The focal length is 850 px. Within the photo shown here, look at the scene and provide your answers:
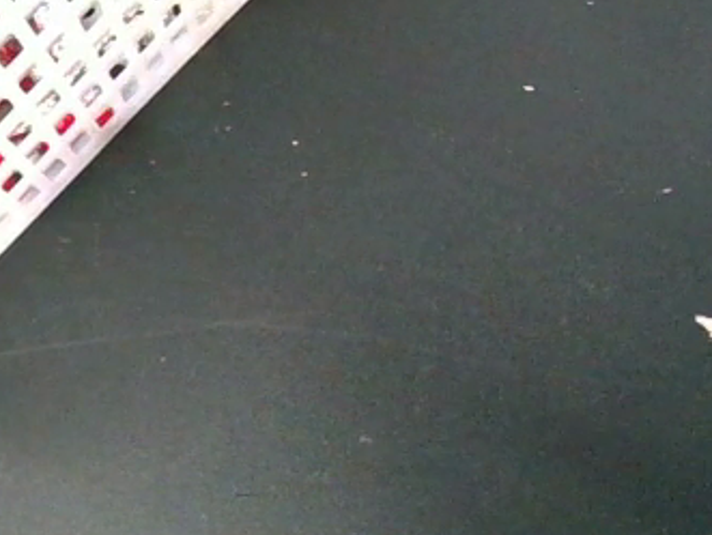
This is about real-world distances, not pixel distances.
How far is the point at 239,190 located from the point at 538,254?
0.085 meters

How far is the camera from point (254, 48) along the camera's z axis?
0.263 m

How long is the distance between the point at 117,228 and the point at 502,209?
111mm

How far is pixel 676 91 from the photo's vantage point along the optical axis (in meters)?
0.233

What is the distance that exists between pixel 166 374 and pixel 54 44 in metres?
0.090

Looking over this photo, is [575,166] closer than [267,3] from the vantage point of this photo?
Yes

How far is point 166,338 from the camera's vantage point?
0.230m

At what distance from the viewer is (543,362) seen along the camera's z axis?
211 mm

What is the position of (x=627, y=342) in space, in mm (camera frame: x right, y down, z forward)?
(64, 18, 209)

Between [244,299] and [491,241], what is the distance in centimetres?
6.8

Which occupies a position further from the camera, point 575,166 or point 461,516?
point 575,166

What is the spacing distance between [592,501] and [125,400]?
0.121 metres

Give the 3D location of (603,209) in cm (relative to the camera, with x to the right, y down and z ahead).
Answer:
(6.3, -1.5, 22.3)

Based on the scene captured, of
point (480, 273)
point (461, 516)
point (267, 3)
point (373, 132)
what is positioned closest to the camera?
point (461, 516)

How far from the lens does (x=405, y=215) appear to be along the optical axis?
9.14 inches

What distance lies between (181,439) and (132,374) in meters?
0.024

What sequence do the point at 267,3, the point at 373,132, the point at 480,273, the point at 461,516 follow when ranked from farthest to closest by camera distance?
the point at 267,3
the point at 373,132
the point at 480,273
the point at 461,516

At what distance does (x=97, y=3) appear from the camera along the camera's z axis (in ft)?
0.638

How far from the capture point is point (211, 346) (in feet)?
0.743

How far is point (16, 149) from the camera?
0.207 meters

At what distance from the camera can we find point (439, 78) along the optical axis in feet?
0.811

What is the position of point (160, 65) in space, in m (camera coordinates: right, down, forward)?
(-0.057, -0.059, 0.243)

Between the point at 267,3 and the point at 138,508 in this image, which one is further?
the point at 267,3
